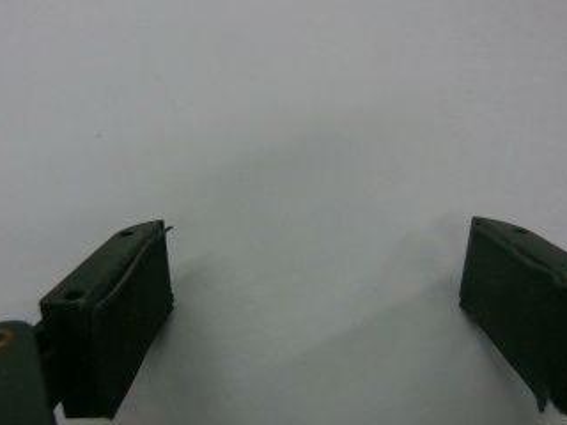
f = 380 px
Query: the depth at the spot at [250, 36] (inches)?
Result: 6.2in.
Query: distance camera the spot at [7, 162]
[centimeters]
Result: 12.6cm.
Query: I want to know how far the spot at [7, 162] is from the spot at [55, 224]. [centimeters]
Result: 3.3cm.
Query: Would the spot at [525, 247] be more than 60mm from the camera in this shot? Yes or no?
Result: Yes.
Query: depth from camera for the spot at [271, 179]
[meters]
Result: 0.121m.
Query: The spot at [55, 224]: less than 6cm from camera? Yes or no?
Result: No.
